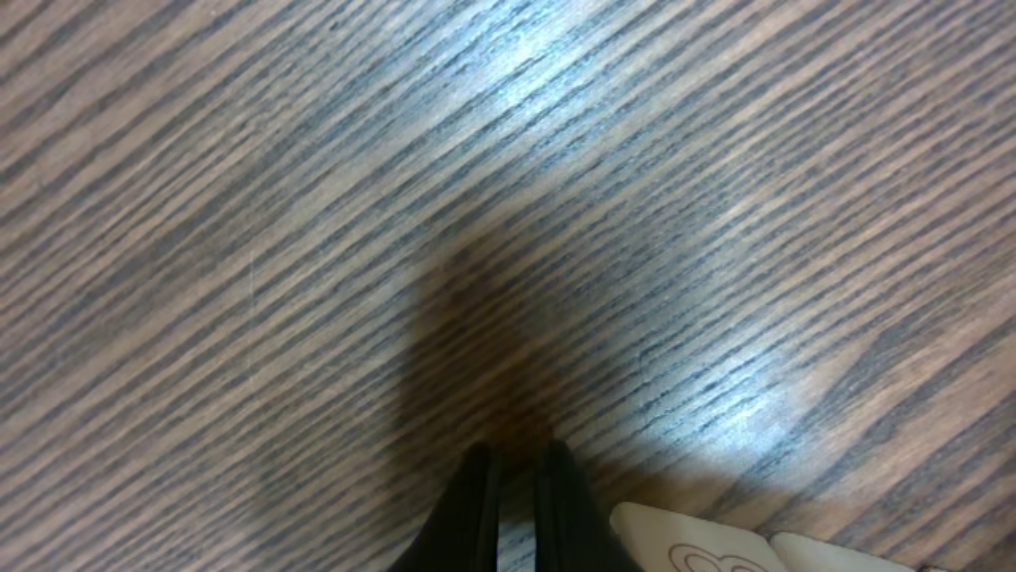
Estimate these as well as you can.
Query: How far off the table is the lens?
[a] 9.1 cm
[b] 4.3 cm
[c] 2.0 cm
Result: [a] 9.1 cm
